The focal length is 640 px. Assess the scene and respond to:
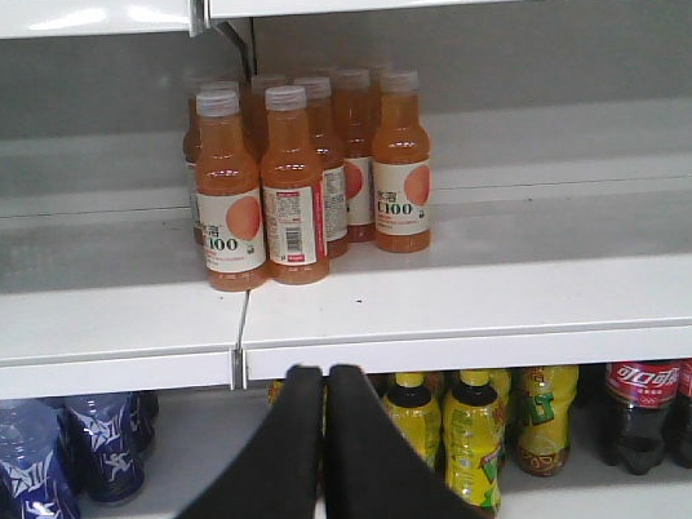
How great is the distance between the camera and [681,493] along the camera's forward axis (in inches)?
30.83

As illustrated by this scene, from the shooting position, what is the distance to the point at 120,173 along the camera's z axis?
2.768 ft

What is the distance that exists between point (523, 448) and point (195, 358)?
45.6 centimetres

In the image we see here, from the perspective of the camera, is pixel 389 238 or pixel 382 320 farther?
pixel 389 238

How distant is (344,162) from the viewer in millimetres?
702

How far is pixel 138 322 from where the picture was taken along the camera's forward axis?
60.7 centimetres

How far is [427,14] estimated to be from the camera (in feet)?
2.560

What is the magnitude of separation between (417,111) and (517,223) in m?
0.204

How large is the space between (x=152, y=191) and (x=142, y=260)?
148 millimetres

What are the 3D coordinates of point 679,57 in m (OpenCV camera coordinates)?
(0.418, -0.254, 0.820)

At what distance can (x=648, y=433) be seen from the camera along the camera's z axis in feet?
2.589

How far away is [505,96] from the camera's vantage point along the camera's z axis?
83.1cm

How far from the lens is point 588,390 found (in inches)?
34.24

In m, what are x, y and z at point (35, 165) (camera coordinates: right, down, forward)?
(-0.410, -0.124, 0.833)

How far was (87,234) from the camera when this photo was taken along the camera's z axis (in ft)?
2.705

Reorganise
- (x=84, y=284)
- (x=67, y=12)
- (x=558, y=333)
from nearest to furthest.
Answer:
(x=67, y=12) < (x=558, y=333) < (x=84, y=284)

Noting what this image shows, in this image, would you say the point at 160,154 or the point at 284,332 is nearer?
the point at 284,332

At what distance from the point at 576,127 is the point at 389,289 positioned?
0.385 m

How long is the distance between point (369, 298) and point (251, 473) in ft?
1.824

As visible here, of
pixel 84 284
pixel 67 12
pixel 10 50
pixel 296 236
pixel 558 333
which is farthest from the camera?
pixel 10 50

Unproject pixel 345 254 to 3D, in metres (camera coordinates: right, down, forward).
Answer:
(-0.001, -0.005, 0.734)

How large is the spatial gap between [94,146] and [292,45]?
0.289 meters

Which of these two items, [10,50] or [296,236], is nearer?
[296,236]
